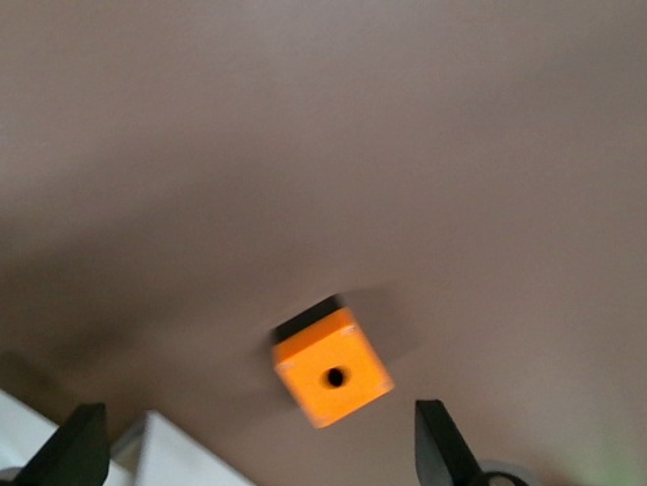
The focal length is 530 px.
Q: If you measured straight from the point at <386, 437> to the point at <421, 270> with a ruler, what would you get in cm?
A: 19.0
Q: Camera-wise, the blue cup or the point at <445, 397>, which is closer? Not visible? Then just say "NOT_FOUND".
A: NOT_FOUND
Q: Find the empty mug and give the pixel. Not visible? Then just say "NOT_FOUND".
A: NOT_FOUND
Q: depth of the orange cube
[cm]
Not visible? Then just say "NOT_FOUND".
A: 46.8
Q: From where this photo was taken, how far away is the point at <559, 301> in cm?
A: 54.6
